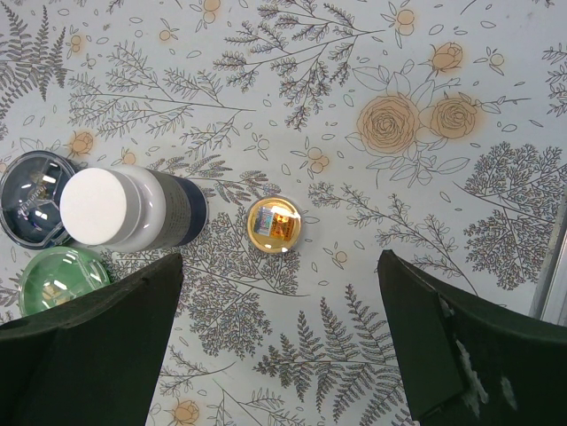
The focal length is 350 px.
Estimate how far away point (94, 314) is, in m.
0.082
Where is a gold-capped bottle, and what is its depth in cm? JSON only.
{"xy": [273, 224], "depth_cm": 22.6}
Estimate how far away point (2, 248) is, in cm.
28.6
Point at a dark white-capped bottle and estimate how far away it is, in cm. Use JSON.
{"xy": [125, 209], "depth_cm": 16.8}
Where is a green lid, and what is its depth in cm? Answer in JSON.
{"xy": [58, 276], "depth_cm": 26.2}
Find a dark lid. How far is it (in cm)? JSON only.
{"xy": [31, 200], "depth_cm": 26.3}
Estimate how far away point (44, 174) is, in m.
0.259
